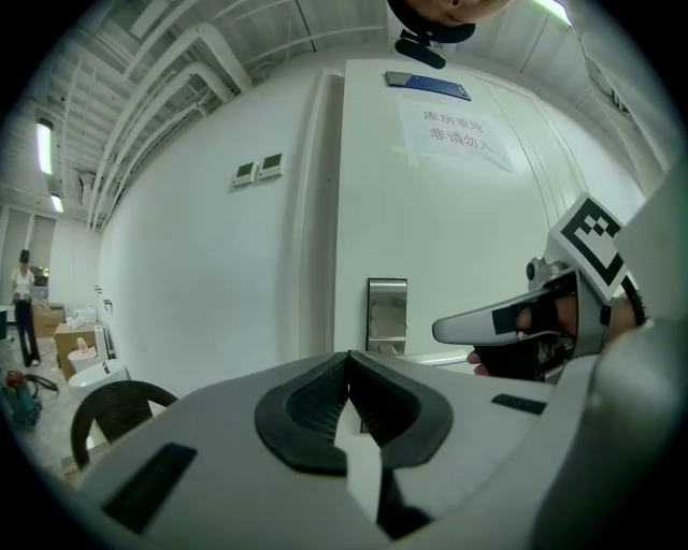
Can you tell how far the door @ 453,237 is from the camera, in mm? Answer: 279 mm or so.
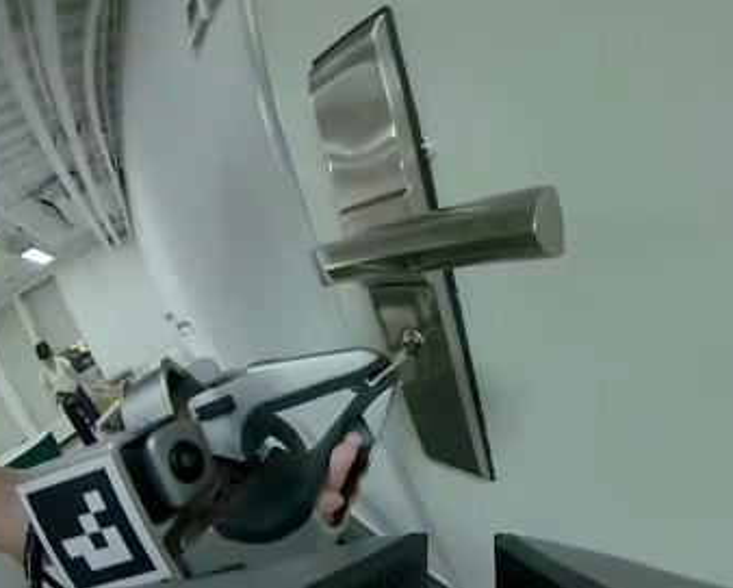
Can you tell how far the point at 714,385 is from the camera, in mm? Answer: 89 mm or so.
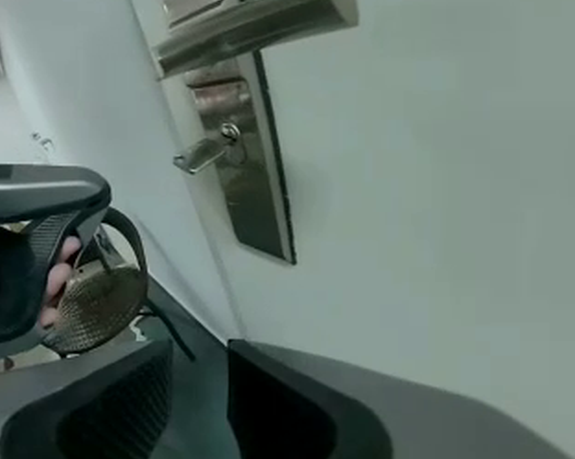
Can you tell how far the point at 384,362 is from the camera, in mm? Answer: 293 mm or so.
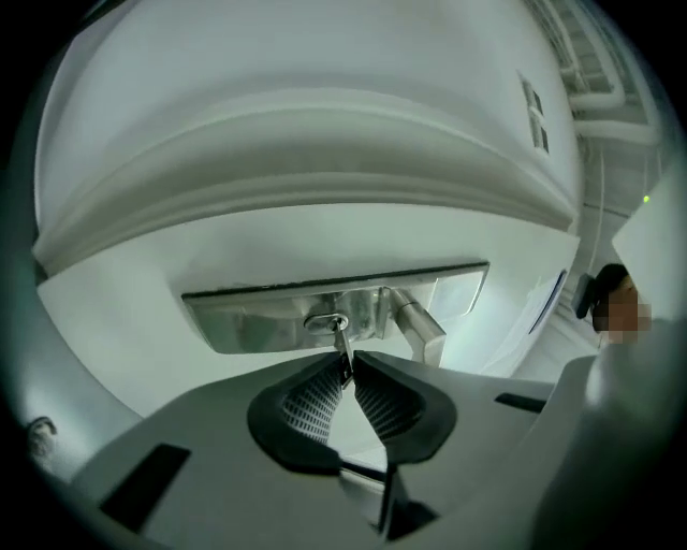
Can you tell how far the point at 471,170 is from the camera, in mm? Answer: 166 mm or so.
